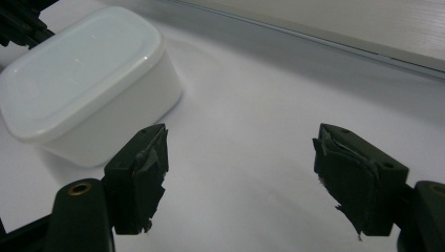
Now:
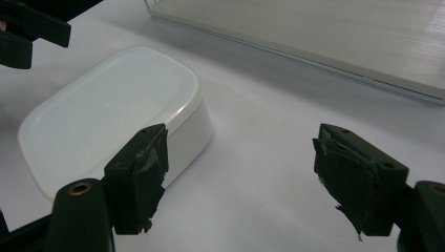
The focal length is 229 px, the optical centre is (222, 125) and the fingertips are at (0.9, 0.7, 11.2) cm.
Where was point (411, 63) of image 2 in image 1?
[434, 38]
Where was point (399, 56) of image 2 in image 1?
[420, 31]
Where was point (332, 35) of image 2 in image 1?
[341, 9]
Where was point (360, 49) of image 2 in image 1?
[375, 24]
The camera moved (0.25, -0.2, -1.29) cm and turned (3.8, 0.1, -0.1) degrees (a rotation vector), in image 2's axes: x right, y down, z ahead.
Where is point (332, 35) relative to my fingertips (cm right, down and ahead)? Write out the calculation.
Same point in image 1: (341, 9)
Lens distortion: small
With the camera's turn undone = (341, 9) rotated by (-3.8, -0.1, 0.1) degrees = (337, 28)
Shift in y = 28 - 35 = -7 px, too small to triangulate
Estimated depth ≈ 23.7 cm
Right of the camera ≈ 11.5 cm
Down from the camera ≈ -9.5 cm
Offset = (right, down, depth) - fingertips = (11.5, -9.5, 23.7) - (0.9, 0.7, 11.2) = (10.6, -10.2, 12.5) cm
Between the fingers? no
